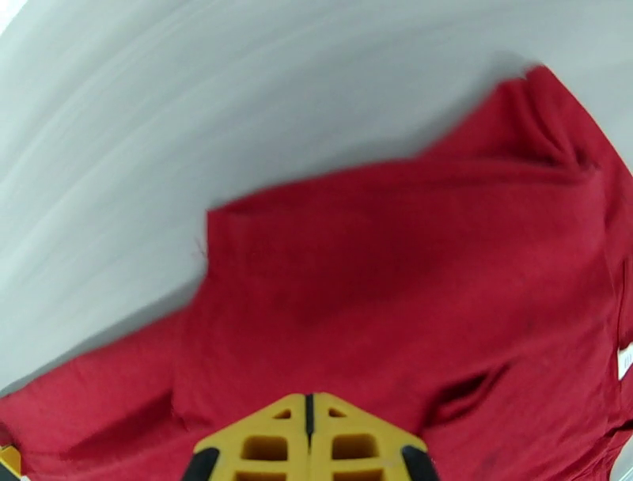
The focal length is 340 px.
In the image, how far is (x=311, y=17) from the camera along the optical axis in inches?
4.96

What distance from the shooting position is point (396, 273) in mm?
127

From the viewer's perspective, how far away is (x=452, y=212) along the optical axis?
12.1 centimetres

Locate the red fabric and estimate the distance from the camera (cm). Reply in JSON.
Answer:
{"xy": [411, 262], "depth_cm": 12.6}

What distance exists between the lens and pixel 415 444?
6.1 centimetres

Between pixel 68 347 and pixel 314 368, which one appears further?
pixel 68 347

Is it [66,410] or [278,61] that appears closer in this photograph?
[278,61]

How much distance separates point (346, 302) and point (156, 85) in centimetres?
13.5

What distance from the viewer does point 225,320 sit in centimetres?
13.6

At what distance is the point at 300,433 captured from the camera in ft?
0.222

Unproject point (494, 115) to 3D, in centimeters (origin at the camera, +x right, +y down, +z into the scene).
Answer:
(7.6, -5.5, 11.8)

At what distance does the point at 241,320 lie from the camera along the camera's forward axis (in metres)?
0.135

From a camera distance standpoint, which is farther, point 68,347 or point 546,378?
point 68,347

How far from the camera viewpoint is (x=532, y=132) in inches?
4.36

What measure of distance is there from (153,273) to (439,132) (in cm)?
14.3

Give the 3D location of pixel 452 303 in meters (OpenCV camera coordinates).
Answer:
(0.054, 0.024, 0.124)

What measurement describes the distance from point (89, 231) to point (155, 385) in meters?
0.088

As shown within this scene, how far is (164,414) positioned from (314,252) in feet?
0.395
